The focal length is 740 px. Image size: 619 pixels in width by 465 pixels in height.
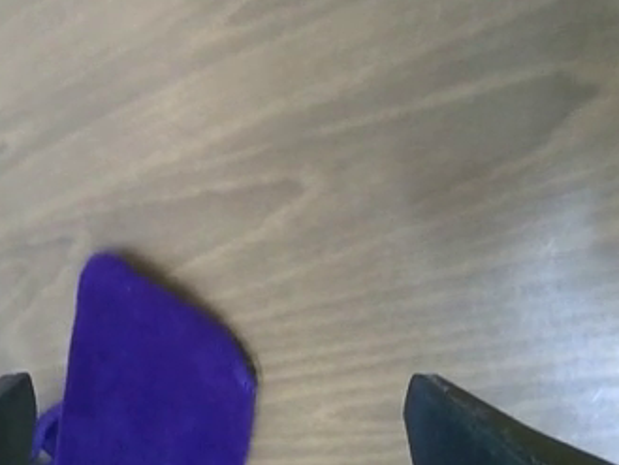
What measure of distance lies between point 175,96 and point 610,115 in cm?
18.2

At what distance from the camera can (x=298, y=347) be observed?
0.332 meters

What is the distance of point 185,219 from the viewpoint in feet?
1.153

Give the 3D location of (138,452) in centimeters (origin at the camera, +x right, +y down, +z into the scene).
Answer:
(-8.5, 10.9, 35.1)

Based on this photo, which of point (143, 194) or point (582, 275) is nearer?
point (582, 275)

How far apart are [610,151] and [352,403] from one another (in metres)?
0.143

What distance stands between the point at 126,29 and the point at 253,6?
0.226ft

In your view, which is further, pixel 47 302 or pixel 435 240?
pixel 47 302

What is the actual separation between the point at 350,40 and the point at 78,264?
0.186 metres

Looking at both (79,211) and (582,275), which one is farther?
(79,211)

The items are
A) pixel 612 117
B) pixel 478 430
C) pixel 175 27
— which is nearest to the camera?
pixel 478 430

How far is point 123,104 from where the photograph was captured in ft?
1.176

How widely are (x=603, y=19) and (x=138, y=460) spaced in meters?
0.271

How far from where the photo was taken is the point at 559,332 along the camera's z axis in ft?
0.929

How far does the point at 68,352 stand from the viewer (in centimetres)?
36.6

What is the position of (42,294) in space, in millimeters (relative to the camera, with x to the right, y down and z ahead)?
(-151, 35, 400)

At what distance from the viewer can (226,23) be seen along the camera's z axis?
1.080ft

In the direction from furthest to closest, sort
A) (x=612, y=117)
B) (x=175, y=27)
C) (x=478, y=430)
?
(x=175, y=27)
(x=612, y=117)
(x=478, y=430)

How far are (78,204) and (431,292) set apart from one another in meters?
0.191

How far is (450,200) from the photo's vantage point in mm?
295

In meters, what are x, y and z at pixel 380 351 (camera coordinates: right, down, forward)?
(0.029, 0.051, 0.315)

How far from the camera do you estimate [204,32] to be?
1.097 feet

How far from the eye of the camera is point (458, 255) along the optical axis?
296mm
